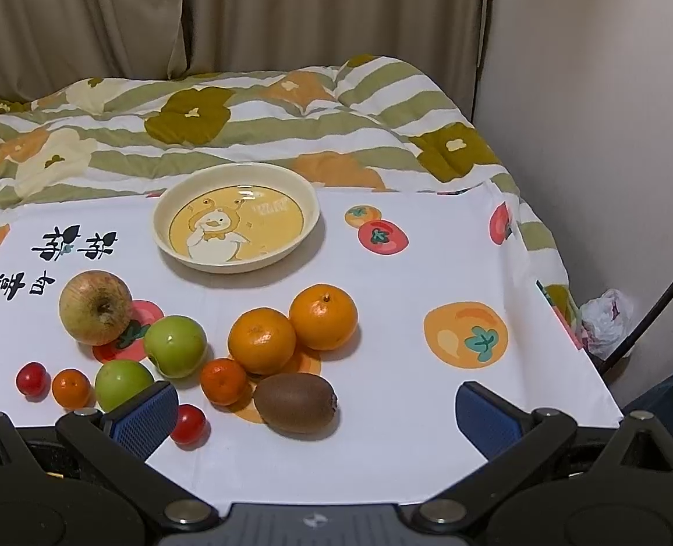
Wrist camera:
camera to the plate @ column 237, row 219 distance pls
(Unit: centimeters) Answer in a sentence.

The plate @ column 237, row 219 has a depth from the camera of 52 cm.

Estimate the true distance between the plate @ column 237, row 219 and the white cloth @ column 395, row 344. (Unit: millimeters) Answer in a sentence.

The real-world distance between the plate @ column 237, row 219 and the white cloth @ column 395, row 344 is approximately 246 mm.

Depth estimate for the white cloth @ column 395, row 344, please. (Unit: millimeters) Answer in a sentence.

The camera sees the white cloth @ column 395, row 344 at a depth of 406 mm.

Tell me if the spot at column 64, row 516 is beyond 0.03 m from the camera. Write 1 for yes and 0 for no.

1

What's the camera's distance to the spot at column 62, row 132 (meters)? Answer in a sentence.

The spot at column 62, row 132 appears at a camera distance of 1.02 m.

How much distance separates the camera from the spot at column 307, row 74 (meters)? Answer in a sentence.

Relative to the camera, the spot at column 307, row 74 sits at a depth of 1.29 m.

